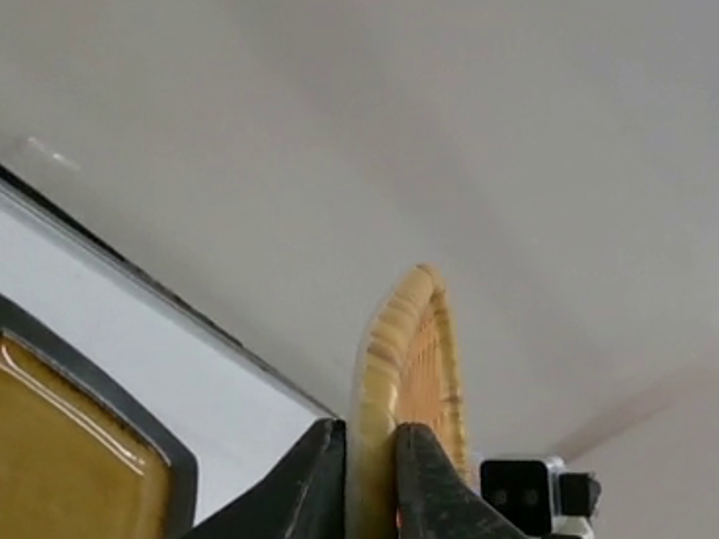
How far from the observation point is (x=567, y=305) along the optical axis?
856 mm

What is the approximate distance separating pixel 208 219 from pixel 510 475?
37.2cm

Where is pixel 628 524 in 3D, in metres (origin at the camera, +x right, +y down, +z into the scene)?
(0.360, 0.340, 0.974)

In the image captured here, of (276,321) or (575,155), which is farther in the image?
(276,321)

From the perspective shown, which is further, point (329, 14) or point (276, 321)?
point (276, 321)

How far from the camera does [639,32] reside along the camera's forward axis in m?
0.624

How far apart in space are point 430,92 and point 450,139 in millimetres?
50

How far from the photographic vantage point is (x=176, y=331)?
667 mm

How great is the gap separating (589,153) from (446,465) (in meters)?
0.637

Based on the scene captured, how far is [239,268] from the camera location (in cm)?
71.0

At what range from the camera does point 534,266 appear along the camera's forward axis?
79.4 centimetres

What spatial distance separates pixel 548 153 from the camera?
0.692 meters

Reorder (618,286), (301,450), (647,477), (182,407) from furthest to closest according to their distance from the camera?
(647,477), (618,286), (182,407), (301,450)

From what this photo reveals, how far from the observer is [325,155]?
64.3 cm

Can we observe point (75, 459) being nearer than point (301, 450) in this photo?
No

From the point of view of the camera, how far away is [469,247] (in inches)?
29.73

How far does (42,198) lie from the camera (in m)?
0.618

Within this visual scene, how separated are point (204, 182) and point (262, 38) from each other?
13.2cm

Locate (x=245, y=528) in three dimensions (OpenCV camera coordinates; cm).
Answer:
(-1.4, 3.1, 8.9)

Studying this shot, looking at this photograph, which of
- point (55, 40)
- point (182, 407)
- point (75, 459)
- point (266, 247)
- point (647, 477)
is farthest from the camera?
point (647, 477)

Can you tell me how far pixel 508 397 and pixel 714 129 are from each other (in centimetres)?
40.9

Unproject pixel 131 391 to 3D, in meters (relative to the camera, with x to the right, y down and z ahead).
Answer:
(-0.167, 0.091, 0.566)

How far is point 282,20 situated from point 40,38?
16.1 cm
